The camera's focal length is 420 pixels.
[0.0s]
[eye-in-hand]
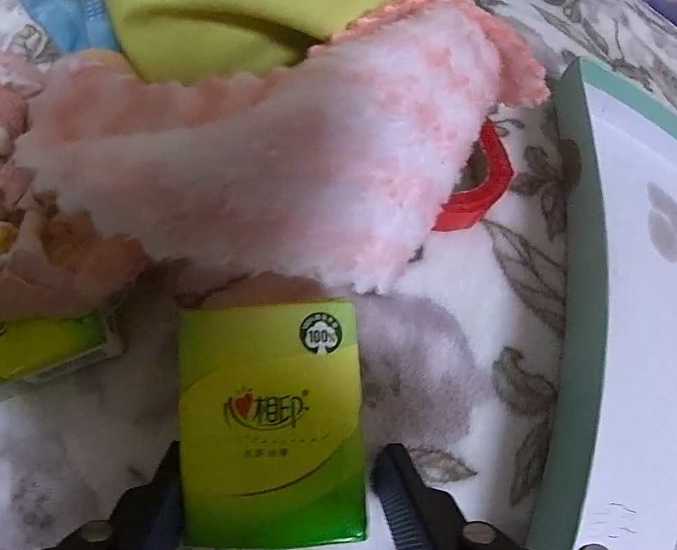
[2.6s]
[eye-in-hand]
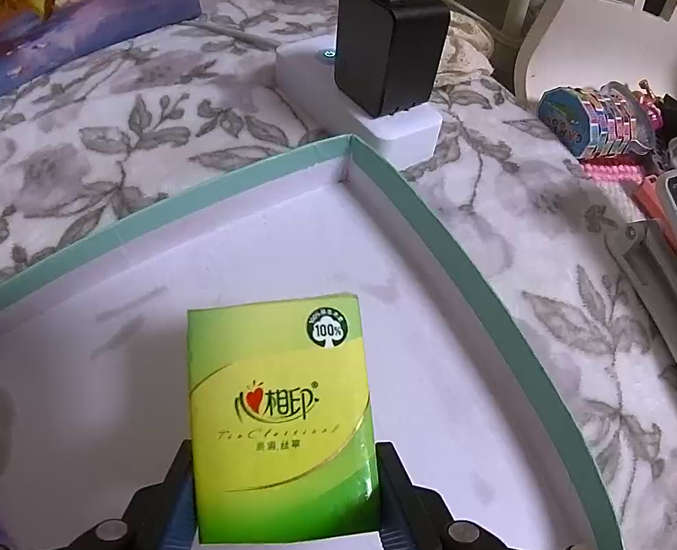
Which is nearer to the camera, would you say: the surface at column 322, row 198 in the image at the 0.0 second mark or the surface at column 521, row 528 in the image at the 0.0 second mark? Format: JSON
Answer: {"answer": "surface at column 322, row 198 in the image at the 0.0 second mark"}
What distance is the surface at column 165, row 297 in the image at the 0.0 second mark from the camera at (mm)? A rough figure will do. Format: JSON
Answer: {"answer_mm": 128}
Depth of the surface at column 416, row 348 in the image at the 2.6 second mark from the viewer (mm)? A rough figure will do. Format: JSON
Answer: {"answer_mm": 177}
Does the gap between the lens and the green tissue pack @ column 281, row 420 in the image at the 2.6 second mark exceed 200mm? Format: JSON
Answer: {"answer": false}
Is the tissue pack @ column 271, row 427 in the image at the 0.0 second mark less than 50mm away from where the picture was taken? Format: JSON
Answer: {"answer": false}
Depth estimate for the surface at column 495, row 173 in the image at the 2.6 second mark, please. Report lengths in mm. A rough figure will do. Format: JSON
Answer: {"answer_mm": 245}
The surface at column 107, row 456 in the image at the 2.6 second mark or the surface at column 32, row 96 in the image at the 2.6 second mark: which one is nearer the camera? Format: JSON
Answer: {"answer": "surface at column 107, row 456 in the image at the 2.6 second mark"}
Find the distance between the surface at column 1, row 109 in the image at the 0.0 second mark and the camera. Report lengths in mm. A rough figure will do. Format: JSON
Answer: {"answer_mm": 86}
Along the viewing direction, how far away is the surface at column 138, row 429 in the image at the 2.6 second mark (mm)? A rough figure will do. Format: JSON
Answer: {"answer_mm": 149}
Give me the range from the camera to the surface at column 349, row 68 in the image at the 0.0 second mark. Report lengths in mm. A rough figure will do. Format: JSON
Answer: {"answer_mm": 82}
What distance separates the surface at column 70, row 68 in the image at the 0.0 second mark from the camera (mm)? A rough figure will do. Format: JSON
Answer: {"answer_mm": 90}
